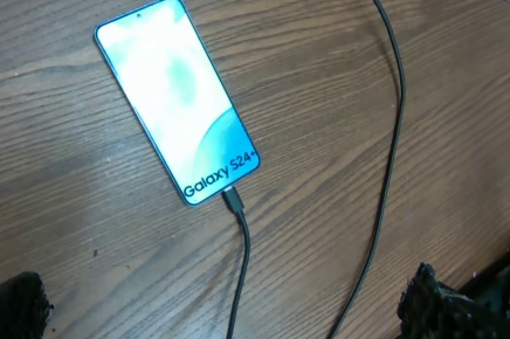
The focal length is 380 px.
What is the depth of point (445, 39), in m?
0.420
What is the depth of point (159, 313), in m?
0.306
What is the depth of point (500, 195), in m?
0.457
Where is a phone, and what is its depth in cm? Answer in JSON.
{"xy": [149, 41], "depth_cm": 29.4}
